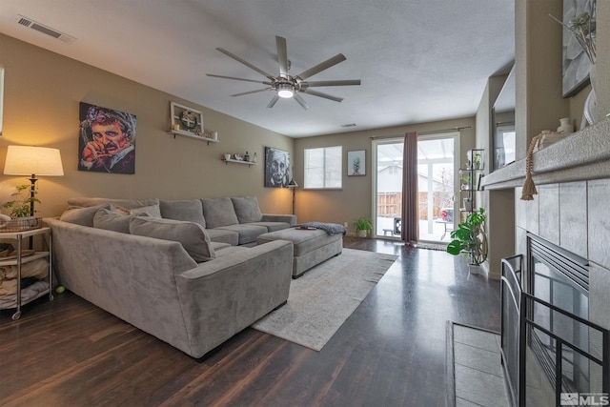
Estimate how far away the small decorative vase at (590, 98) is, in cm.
101.7
